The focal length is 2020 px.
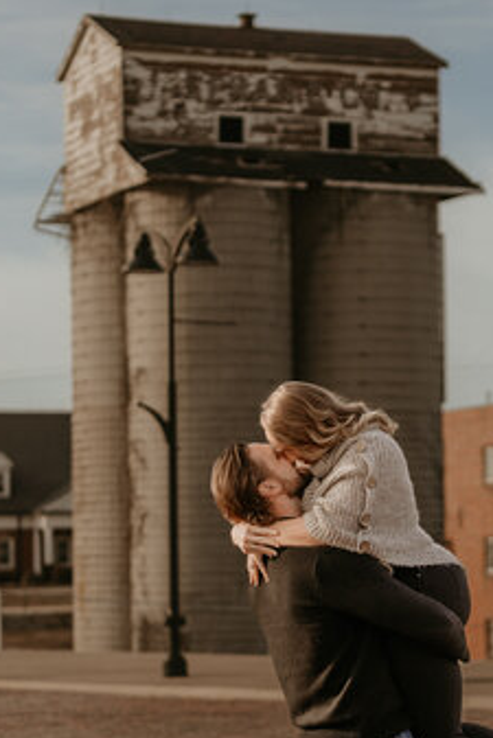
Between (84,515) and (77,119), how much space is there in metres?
9.32

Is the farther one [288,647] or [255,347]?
[255,347]

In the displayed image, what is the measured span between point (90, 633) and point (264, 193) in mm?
10753

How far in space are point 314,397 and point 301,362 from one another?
129 ft

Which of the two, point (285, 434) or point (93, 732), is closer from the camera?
point (285, 434)

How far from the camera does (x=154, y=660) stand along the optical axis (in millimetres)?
35059

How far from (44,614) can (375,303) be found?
81.8 ft

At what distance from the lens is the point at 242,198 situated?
4460 cm

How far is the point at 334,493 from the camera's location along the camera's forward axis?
18.6 ft

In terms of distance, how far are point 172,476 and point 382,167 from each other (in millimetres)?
17383

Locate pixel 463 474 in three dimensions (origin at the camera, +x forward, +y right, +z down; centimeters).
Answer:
(7153, 771, 373)

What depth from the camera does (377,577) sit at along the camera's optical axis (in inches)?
222

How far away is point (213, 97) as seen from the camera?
45.8 metres

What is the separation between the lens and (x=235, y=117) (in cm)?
4601

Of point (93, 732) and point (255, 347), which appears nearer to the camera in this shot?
point (93, 732)

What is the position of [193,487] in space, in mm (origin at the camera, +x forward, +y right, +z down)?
(42793, -1115, 2507)

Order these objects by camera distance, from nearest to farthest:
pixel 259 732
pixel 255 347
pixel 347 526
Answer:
pixel 347 526 < pixel 259 732 < pixel 255 347

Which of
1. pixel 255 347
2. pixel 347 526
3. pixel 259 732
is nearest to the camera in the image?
pixel 347 526

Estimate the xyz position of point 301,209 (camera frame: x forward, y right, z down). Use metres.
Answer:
(45.65, 1.24, -3.60)

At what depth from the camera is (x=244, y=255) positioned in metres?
43.9

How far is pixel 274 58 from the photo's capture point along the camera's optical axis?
46.6 meters

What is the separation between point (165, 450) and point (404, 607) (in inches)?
1497

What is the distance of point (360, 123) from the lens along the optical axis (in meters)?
47.0
